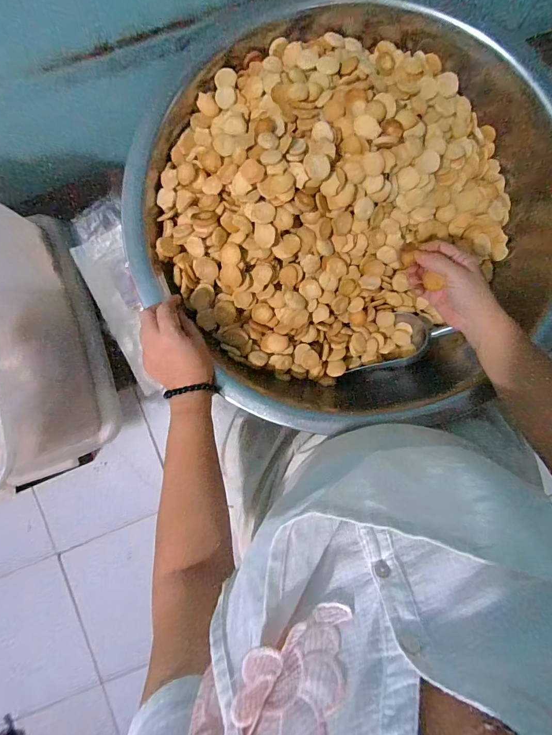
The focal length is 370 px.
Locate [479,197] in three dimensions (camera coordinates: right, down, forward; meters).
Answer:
(0.325, -0.274, 0.551)

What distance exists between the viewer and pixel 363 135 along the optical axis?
48.5 centimetres

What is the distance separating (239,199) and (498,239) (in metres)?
0.436

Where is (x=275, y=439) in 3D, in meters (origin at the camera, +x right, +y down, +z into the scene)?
(0.001, 0.106, 0.572)

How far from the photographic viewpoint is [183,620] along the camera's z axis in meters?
0.336

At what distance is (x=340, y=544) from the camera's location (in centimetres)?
27.1

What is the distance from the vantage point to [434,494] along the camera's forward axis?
25.2 centimetres

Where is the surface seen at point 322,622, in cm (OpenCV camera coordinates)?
(2.9, 15.5, 23.9)

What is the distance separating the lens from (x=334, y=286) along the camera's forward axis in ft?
1.922

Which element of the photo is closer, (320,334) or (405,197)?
(405,197)

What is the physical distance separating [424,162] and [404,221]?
0.086m

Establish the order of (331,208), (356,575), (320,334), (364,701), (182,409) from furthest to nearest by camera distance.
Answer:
1. (320,334)
2. (331,208)
3. (182,409)
4. (356,575)
5. (364,701)

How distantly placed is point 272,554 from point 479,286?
357mm

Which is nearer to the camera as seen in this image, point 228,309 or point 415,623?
point 415,623

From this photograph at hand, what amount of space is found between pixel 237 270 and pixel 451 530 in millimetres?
443

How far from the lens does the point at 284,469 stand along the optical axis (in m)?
0.547

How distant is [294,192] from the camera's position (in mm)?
500

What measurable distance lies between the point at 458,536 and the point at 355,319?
448 mm

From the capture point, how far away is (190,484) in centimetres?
42.4

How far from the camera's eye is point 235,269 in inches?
21.89

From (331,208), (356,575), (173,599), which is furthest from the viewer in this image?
(331,208)

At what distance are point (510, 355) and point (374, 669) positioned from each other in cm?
34.2

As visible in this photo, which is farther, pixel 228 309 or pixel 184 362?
pixel 228 309
